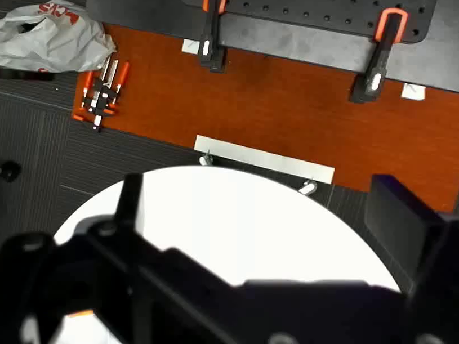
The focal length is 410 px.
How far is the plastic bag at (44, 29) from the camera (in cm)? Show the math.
Physical span ≈ 20.0 cm
Endpoints: (44, 3), (46, 70)
Span in pixels = sqrt((46 - 44)^2 + (70 - 3)^2) = 67 px
Depth = focal length * physical span / span in pixels = 410 * 20.0 / 67 = 122.4 cm
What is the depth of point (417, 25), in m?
0.537
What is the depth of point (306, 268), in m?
0.578
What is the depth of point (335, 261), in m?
0.568
